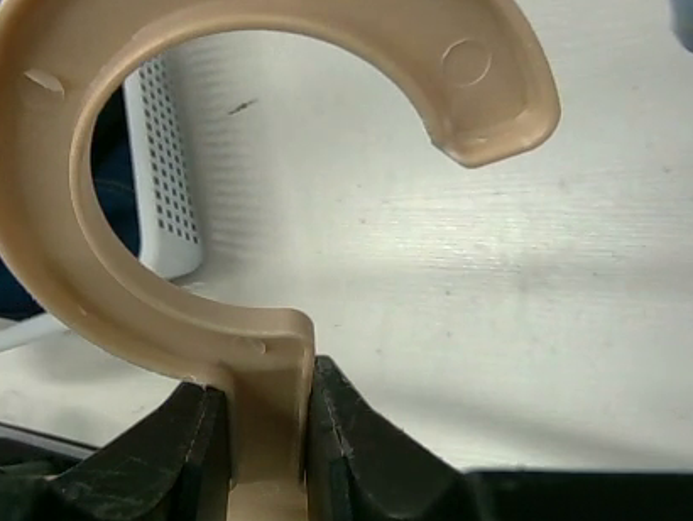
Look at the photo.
<question>Assess if pixel 129,408 is at a larger distance from the camera than pixel 573,163. (Y/N)</question>
<answer>Y.</answer>
<question>Which is closer to the camera if you compare pixel 56,347 and pixel 362,437?</question>
<answer>pixel 362,437</answer>
<question>Tell me which of pixel 323,283 and pixel 670,349 sits nearer to the lens.</question>
<answer>pixel 670,349</answer>
